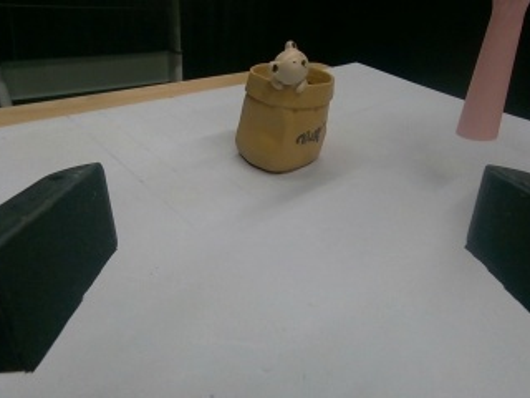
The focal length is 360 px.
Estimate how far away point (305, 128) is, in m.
0.30
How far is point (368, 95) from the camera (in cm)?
54.7
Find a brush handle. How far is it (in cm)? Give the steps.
Location: (491, 75)
Edges: (476, 64), (511, 72)
Apparent span = sqrt((511 - 476)^2 + (72 - 64)^2) = 36 px
True span ≈ 2.5 cm
Depth = focal length * true span / apparent span = 360 * 2.5 / 36 = 25.0 cm
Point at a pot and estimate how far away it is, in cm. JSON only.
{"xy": [284, 125], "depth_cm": 29.4}
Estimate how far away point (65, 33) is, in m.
1.47
